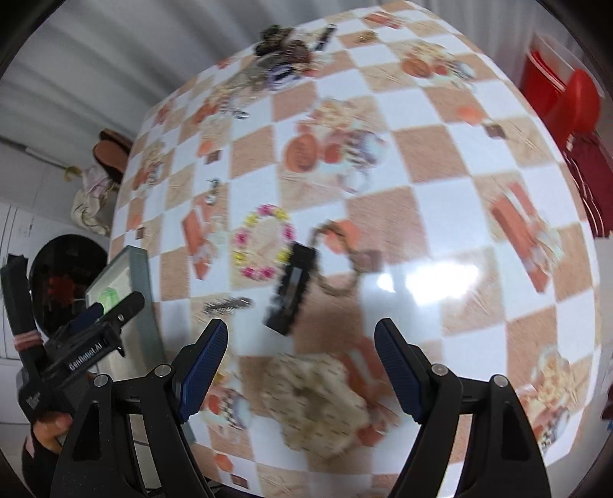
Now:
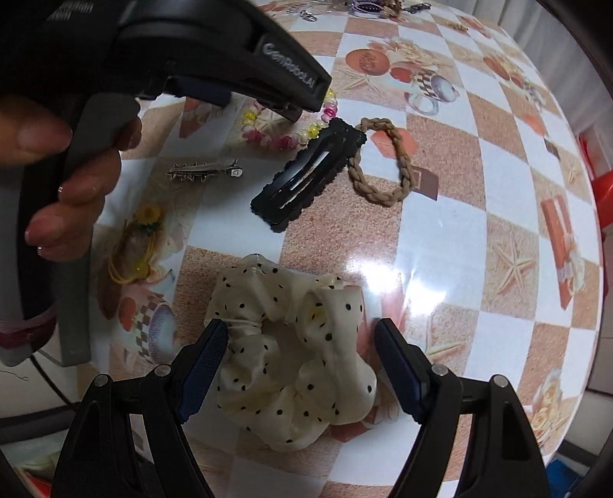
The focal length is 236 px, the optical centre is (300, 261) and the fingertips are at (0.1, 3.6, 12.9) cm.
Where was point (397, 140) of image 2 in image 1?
[342, 237]
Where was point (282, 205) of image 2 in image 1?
[282, 319]
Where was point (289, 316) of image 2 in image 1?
[308, 384]
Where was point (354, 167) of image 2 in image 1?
[317, 276]
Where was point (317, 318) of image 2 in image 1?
[320, 382]
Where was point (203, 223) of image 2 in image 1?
[241, 339]
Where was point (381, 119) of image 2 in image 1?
[325, 223]
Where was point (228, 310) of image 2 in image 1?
[274, 389]
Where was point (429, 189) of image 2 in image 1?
[377, 266]
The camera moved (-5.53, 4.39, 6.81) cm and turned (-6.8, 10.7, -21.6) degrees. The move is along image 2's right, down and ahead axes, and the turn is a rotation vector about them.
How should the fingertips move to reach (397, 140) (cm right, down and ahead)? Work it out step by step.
In image 1: (342, 237)
Lens distortion: too large to triangulate
Estimated depth: about 13.4 cm
Right of the camera: about 6.5 cm
Down from the camera: about -8.1 cm
Offset = (right, down, depth) - fingertips = (6.5, -8.1, 13.4) - (0.1, 3.6, 12.9) = (6.4, -11.7, 0.5) cm
If I closed now, would that point be between the fingertips? no
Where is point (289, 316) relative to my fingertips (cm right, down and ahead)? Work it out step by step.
In image 1: (308, 384)
Lens distortion: too large to triangulate
Estimated depth: about 11.3 cm
Right of the camera = (x - centre x) * depth / focal length = (289 - 300) * 11.3 / 236 = -0.5 cm
Down from the camera = (y - centre y) * depth / focal length = (316 - 261) * 11.3 / 236 = 2.6 cm
Offset = (right, down, depth) - fingertips = (-0.5, 2.6, 11.3) - (0.1, 3.6, 12.9) = (-0.6, -1.0, -1.6) cm
If I closed now, would that point be between the fingertips? maybe
